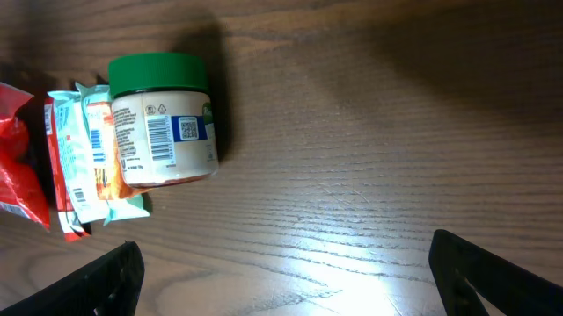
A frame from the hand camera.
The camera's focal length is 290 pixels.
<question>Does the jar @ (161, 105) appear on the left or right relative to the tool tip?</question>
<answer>Left.</answer>
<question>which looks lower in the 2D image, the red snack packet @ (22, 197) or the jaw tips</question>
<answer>The jaw tips.</answer>
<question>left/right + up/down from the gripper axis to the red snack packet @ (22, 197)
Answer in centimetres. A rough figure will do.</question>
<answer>26 centimetres left, then 9 centimetres down.</answer>
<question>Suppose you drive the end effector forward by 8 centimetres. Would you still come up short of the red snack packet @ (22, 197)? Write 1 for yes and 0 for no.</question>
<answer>1</answer>
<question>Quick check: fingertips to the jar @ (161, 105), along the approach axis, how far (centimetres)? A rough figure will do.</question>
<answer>Around 10 centimetres.</answer>
